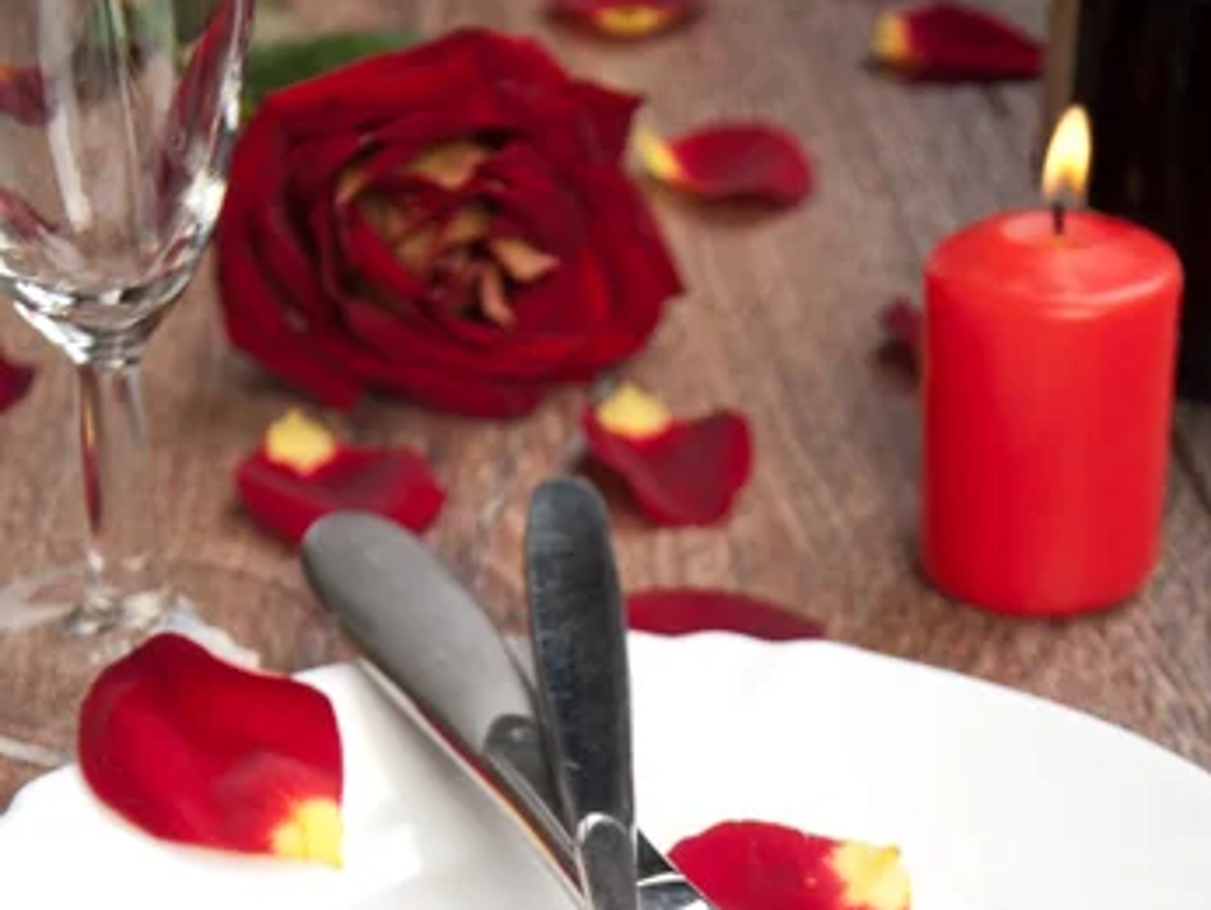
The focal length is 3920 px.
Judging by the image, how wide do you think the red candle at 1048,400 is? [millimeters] 41 mm
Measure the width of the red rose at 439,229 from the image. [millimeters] 80 mm
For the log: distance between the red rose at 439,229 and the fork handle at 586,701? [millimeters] 173 mm
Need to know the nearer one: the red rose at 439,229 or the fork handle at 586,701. the fork handle
